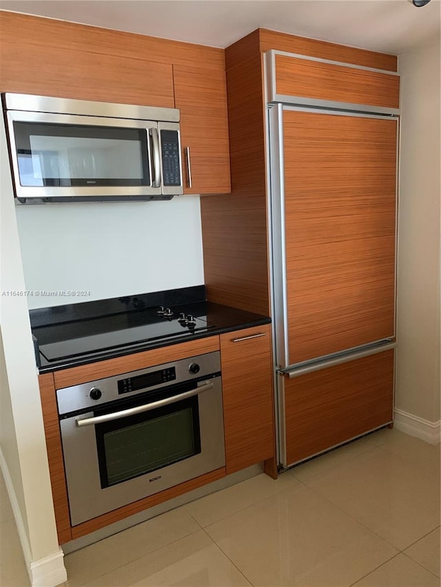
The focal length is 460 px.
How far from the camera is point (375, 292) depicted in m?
2.61

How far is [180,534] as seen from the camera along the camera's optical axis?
203 centimetres

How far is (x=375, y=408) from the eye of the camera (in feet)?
8.98

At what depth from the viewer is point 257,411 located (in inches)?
90.9

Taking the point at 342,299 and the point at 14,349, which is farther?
the point at 342,299

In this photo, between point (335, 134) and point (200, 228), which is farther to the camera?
point (200, 228)

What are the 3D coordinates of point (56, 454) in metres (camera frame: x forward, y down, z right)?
(1.78, 0.62, -0.63)

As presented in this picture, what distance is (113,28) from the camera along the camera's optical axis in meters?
1.99

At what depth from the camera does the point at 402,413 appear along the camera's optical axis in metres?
2.86

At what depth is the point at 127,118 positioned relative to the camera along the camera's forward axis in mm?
2033

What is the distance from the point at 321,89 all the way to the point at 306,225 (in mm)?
653

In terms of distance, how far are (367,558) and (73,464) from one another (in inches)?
48.5

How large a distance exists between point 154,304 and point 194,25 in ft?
4.57

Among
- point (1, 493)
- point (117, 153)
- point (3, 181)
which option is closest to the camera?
point (3, 181)

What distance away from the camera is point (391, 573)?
1767mm

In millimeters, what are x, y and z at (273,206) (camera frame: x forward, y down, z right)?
(2168, -408, 251)

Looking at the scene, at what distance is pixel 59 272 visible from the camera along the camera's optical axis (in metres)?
2.31

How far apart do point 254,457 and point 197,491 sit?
325 millimetres

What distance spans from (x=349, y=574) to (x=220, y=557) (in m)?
0.51

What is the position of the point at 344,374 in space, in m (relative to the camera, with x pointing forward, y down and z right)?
(2.54, 0.45, 0.68)

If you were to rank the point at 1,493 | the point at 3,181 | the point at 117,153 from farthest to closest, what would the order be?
the point at 1,493, the point at 117,153, the point at 3,181

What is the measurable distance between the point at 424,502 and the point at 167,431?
1256 mm
